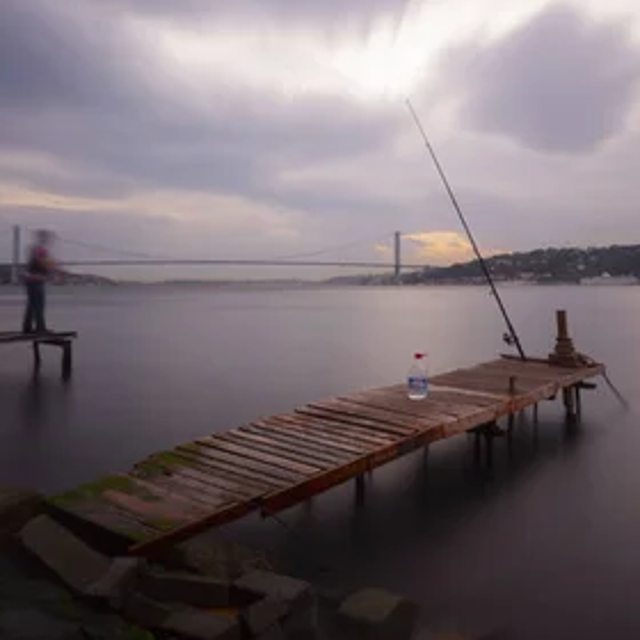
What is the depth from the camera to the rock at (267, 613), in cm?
434.2
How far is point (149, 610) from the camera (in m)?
4.398
